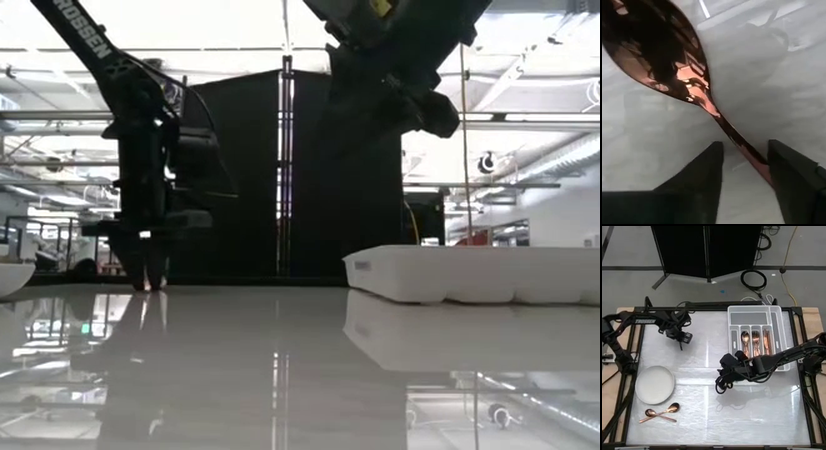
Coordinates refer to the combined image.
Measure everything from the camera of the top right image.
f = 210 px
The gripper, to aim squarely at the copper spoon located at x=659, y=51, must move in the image up.
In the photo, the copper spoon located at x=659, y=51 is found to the left of the gripper.
